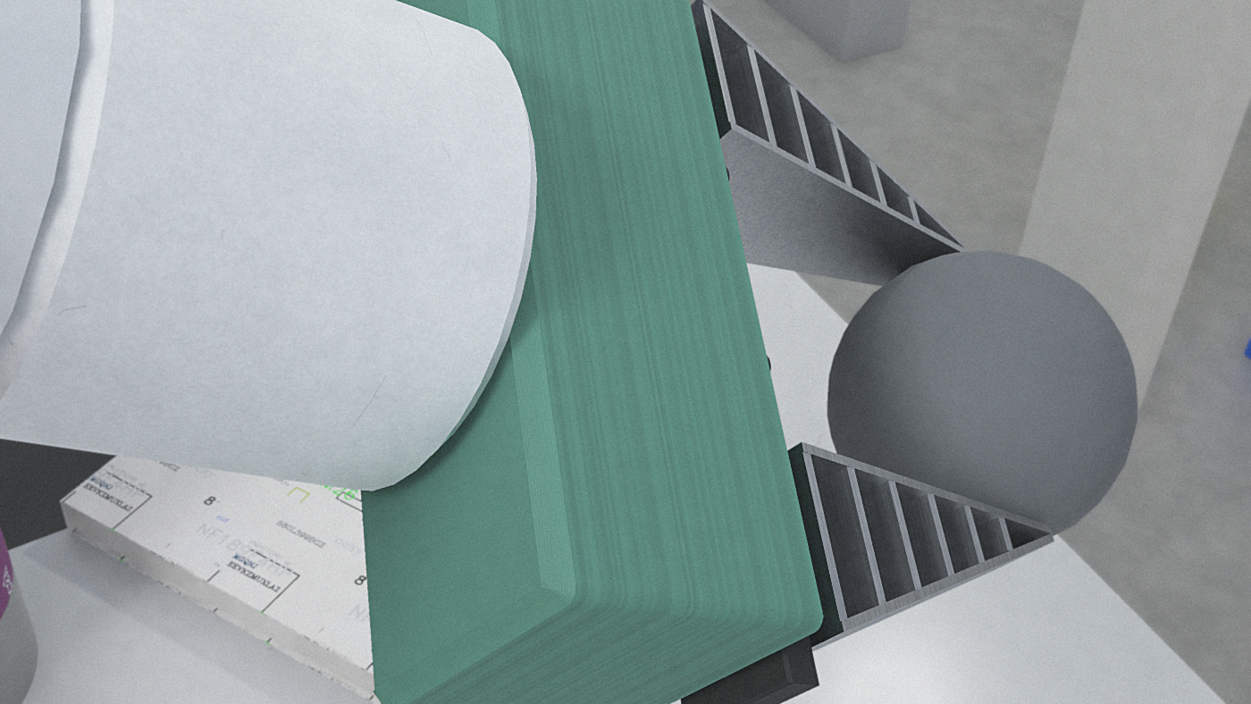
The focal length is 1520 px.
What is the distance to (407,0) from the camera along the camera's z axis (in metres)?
0.233

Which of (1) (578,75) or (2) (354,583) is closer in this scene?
(1) (578,75)

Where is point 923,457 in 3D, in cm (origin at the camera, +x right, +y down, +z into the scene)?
(5.2, 1.8, 26.4)

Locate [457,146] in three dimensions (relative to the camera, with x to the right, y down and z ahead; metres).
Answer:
(-0.020, -0.025, 0.183)

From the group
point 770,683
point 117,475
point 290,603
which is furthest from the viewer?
point 117,475

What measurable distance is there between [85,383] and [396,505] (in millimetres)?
51

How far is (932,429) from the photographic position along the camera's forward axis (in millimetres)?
262

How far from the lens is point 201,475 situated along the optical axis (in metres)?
0.579

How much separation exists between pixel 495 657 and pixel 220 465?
4.2cm

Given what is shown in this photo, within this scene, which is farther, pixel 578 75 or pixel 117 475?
pixel 117 475

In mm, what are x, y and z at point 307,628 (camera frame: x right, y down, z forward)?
(-110, 96, 526)

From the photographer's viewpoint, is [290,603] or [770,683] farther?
[290,603]

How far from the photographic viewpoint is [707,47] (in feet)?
0.842

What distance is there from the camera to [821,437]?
63.5 centimetres

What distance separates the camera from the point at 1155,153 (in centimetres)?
161.6

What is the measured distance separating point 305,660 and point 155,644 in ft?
0.178

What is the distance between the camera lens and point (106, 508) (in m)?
0.564

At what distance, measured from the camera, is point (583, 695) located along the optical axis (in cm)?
20.9

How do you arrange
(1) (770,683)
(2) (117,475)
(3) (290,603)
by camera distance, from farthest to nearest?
(2) (117,475) > (3) (290,603) > (1) (770,683)

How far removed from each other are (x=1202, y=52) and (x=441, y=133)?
1.491 metres

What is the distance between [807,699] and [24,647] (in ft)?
0.885

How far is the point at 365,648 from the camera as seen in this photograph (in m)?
0.521

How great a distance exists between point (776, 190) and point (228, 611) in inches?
13.88
